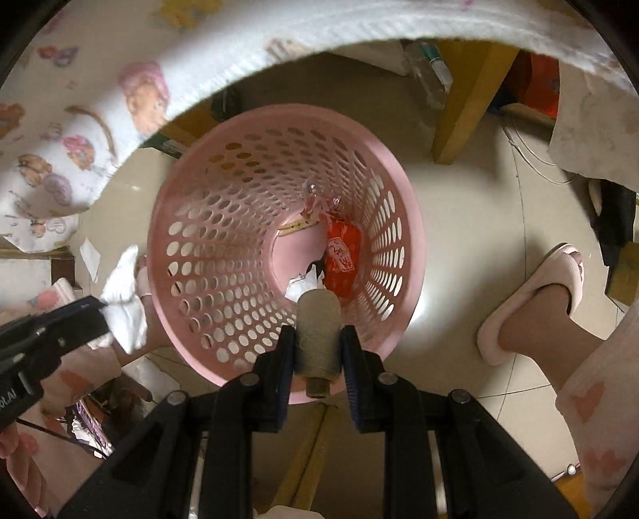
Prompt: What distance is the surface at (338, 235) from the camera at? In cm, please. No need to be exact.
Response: About 35 cm

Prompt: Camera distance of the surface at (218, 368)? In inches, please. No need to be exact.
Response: About 8 in

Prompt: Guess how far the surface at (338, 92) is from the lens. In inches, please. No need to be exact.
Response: About 14 in

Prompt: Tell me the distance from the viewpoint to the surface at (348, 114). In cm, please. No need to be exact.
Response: About 36 cm

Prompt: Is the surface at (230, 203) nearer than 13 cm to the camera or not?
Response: No

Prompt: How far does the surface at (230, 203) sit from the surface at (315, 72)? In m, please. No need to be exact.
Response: About 0.34 m

